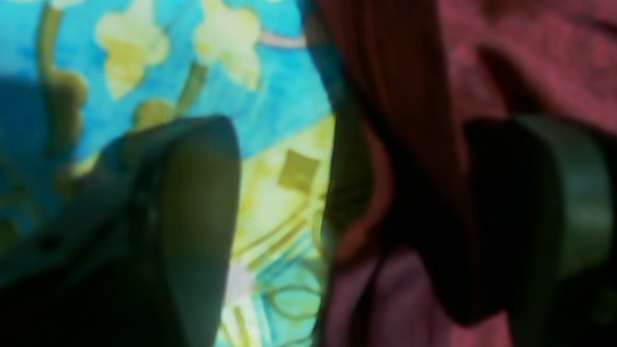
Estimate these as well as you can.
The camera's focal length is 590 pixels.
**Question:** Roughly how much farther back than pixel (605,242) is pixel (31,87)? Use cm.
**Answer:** 2.9

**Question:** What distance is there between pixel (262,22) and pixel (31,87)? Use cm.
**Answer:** 4.0

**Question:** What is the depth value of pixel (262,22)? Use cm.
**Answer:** 11.0

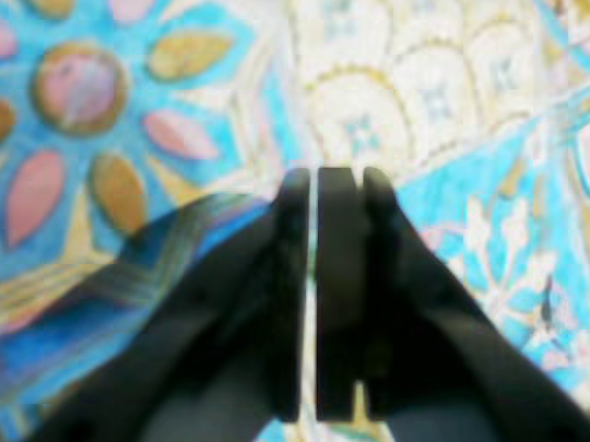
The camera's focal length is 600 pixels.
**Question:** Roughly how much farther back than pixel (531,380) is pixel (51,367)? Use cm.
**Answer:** 4.2

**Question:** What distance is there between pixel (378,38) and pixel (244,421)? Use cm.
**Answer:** 10.3

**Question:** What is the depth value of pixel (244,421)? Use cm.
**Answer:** 9.2

